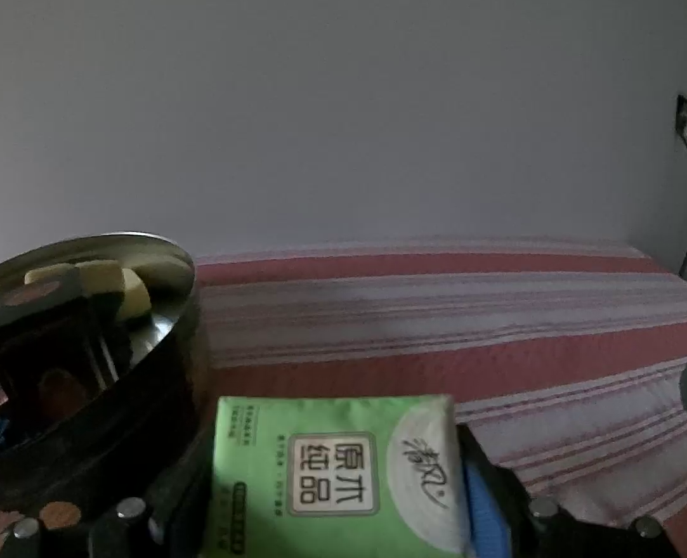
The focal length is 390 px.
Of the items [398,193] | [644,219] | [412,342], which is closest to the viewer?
[412,342]

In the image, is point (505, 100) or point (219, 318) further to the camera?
point (505, 100)

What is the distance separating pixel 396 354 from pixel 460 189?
0.890 feet

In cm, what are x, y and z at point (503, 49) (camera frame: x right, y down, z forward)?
(19.6, -29.2, 39.5)

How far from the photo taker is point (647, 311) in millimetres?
377

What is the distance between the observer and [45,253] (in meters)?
0.283

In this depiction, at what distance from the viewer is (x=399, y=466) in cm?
8.8

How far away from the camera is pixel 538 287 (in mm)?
408

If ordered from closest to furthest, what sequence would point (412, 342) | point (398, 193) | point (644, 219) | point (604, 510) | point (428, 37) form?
point (604, 510) → point (412, 342) → point (428, 37) → point (398, 193) → point (644, 219)

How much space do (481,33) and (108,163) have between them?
1.489ft

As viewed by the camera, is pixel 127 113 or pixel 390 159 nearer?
pixel 127 113

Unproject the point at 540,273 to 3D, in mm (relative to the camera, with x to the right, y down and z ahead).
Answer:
(245, -12, 444)

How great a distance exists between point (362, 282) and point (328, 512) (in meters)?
0.324

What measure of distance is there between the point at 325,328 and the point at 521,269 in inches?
10.70

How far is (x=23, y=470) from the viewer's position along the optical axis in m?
0.101

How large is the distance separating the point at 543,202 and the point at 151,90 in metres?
0.527

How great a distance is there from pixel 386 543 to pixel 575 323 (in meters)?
0.356

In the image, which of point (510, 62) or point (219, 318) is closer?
point (219, 318)

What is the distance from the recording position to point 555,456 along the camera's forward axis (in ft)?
0.674

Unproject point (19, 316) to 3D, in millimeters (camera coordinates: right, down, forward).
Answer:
(-141, 11, 126)

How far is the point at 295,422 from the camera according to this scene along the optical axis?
9.5 cm

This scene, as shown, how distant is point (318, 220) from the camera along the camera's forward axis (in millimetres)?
456

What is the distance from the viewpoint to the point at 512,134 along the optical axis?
454mm
